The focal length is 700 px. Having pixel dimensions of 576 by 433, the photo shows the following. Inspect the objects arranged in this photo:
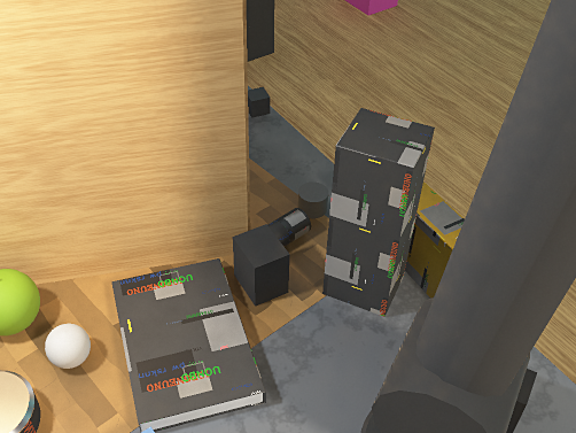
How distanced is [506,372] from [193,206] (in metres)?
0.394

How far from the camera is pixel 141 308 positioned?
0.742 meters

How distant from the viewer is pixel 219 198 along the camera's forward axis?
762 millimetres

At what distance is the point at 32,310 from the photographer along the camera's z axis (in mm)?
717

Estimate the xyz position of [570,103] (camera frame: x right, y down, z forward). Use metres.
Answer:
(0.128, -0.051, 0.328)

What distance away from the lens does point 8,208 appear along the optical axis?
0.704 metres

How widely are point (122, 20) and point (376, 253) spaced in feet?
1.086

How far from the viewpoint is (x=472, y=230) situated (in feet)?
1.378

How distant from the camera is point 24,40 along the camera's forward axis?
0.585 m

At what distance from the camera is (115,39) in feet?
1.985

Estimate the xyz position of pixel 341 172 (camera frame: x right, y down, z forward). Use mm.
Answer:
(50, -41, 661)

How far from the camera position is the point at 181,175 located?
28.64 inches

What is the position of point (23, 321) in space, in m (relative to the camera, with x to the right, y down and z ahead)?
(-0.275, 0.109, 0.711)

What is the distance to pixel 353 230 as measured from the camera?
2.307 feet
